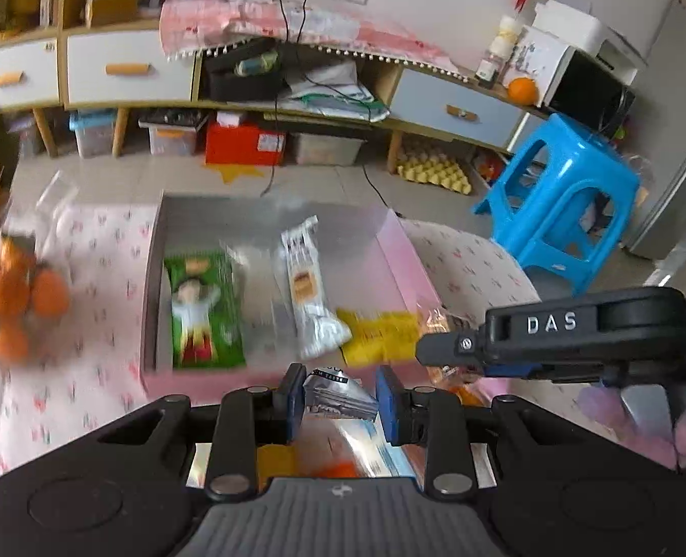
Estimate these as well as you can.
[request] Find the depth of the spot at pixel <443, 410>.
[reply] 0.089 m.
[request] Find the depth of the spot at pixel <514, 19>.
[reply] 1.018 m.
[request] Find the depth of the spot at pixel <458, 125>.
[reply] 1.091 m.
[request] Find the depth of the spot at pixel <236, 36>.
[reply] 0.758 m.
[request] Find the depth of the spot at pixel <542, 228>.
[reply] 0.903 m.
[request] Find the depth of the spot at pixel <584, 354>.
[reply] 0.115 m.
